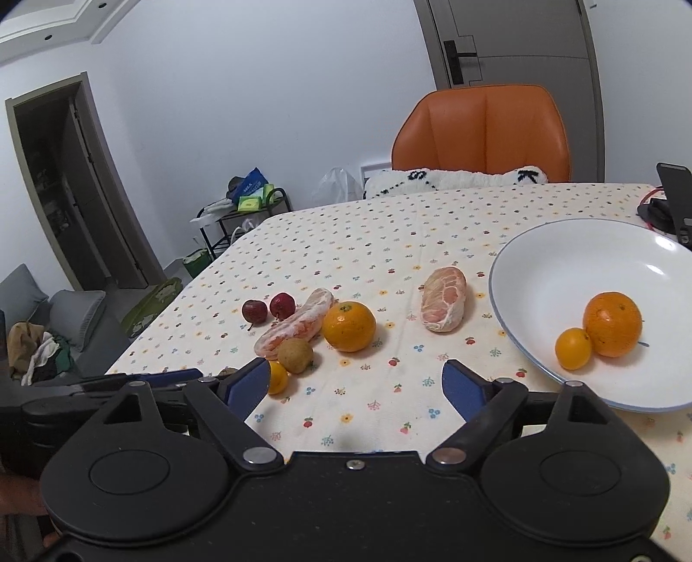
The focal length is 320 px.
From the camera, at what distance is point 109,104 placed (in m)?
1.726

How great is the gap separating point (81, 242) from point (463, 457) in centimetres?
383.0

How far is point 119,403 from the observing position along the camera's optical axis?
68mm

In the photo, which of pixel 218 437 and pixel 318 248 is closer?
pixel 218 437

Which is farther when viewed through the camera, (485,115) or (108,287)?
(108,287)

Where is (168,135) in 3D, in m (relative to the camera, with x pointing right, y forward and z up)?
(-1.350, 1.859, 1.080)

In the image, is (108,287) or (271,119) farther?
(108,287)

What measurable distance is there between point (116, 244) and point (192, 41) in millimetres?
1856

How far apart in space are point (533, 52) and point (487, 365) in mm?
1650

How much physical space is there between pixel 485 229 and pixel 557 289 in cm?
14.1

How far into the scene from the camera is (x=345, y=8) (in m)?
1.184

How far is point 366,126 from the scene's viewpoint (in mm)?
1561

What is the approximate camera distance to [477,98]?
0.683 m

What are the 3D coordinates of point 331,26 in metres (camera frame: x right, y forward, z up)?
(-0.126, 1.261, 1.331)

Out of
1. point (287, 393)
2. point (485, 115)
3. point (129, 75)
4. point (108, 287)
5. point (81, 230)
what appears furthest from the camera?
point (108, 287)

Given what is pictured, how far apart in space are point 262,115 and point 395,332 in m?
1.837

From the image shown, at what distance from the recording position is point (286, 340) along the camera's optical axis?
9.32 inches

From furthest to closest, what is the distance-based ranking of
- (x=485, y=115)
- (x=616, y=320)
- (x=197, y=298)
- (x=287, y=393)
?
1. (x=485, y=115)
2. (x=197, y=298)
3. (x=287, y=393)
4. (x=616, y=320)

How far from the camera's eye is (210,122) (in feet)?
5.705

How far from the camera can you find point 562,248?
0.238m

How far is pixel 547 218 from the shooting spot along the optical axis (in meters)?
0.332

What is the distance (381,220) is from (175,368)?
0.320 m

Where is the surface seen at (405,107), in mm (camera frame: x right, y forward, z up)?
(253, 1450, 903)
